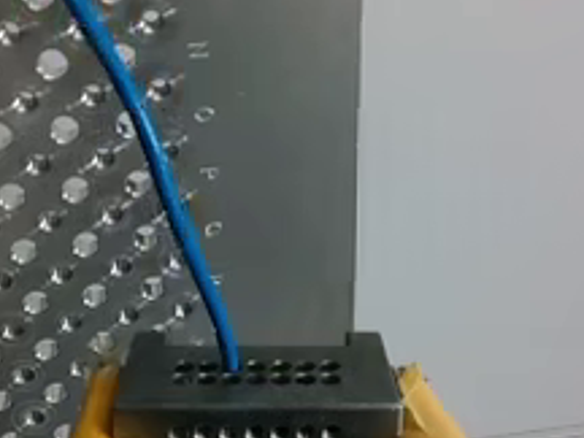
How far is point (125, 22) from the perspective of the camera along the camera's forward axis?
0.778 ft

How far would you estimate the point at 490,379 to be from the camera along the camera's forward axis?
47.05 inches

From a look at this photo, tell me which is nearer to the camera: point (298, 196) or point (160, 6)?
point (160, 6)

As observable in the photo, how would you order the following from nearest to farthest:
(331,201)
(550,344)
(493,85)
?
(331,201) < (493,85) < (550,344)

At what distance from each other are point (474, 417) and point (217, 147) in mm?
1066

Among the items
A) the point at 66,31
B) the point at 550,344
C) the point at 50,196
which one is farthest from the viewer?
the point at 550,344

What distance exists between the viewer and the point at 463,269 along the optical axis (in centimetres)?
108.3

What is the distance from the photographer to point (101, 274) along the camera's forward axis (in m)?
0.272

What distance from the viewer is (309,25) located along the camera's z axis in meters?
0.249

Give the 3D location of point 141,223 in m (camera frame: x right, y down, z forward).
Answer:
(-0.050, 0.001, 0.267)

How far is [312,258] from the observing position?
286mm

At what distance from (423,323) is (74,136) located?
0.916 m

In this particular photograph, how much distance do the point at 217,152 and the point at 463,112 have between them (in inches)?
29.98

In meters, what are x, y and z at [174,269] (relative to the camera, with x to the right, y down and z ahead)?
(-0.040, 0.017, 0.277)

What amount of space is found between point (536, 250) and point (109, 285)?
90.2cm

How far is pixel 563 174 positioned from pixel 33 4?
909 mm

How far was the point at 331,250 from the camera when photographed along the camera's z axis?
0.939 ft

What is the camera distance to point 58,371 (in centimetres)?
28.6

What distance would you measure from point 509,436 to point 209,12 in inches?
45.77

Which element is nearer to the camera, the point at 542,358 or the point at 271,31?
the point at 271,31

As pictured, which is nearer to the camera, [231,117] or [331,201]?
[231,117]

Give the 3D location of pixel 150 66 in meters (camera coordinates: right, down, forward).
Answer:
(-0.042, -0.045, 0.244)

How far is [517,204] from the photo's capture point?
105.0 cm
